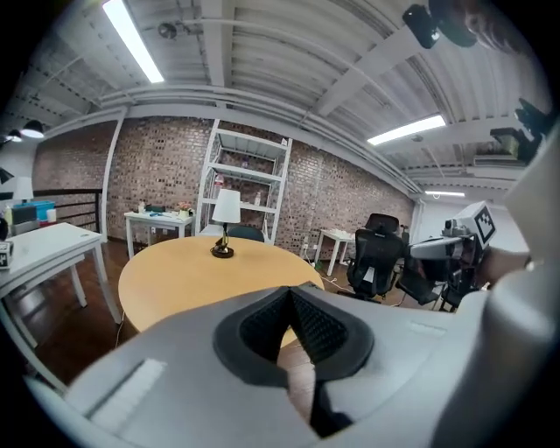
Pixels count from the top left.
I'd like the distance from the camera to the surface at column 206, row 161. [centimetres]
Approximately 133.0 centimetres.

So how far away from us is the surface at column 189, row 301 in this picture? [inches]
13.6 inches from the camera.

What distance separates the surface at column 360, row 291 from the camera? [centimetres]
The depth is 126.1 centimetres.

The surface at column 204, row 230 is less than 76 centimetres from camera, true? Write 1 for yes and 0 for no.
0

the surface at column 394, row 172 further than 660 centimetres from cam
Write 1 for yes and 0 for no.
0

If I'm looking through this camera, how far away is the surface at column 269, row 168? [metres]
2.235 metres from the camera.

